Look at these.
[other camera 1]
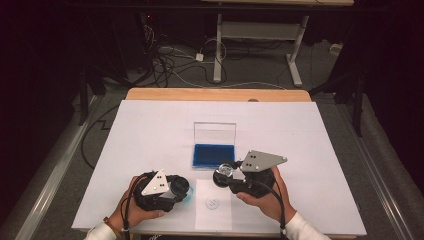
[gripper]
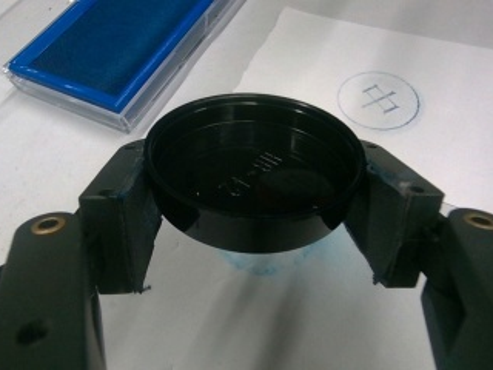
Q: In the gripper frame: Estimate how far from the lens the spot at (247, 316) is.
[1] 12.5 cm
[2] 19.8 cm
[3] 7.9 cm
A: [1]
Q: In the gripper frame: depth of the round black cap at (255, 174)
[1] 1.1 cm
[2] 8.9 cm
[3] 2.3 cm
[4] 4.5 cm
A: [2]
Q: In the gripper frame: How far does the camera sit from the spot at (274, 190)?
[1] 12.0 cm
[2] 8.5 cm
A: [2]
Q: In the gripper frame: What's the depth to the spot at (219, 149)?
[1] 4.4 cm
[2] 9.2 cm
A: [2]
